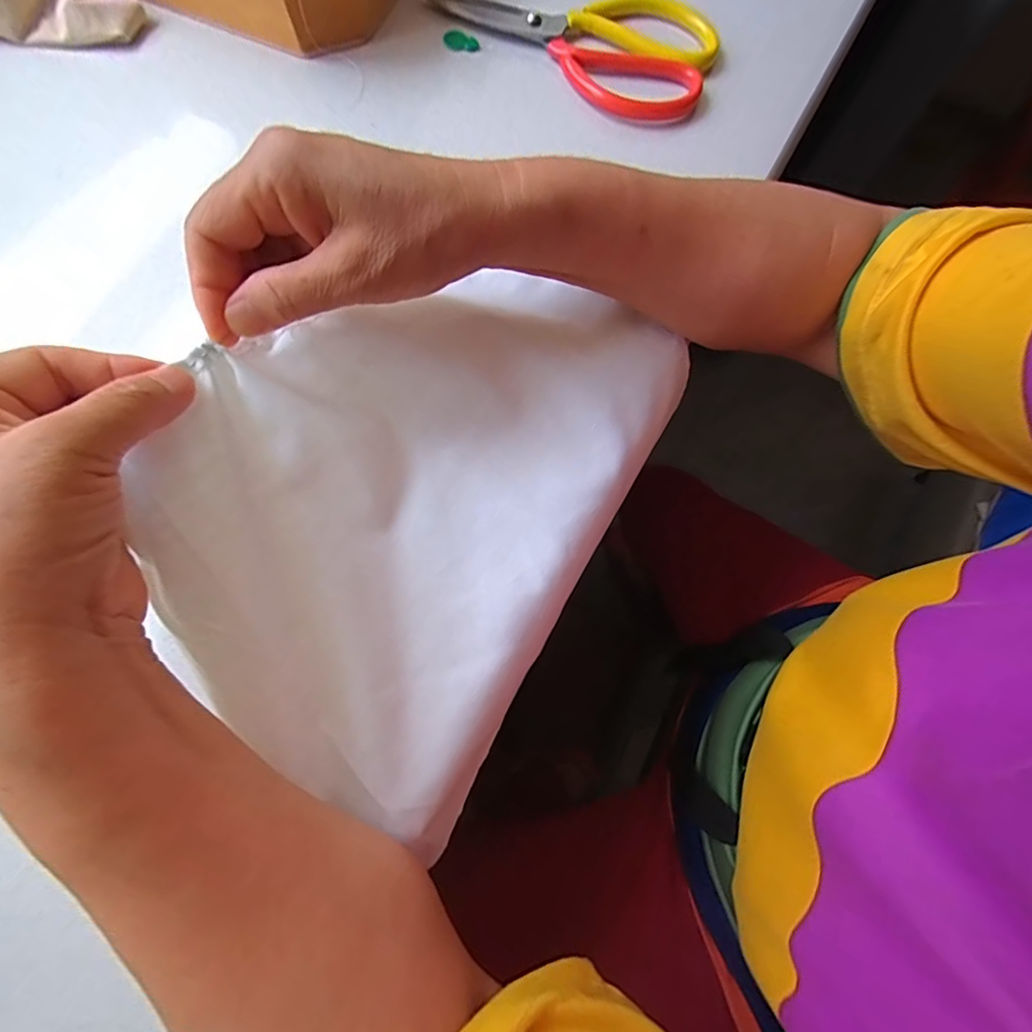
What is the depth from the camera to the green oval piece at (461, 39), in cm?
33.9
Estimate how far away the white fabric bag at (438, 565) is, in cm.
23.4
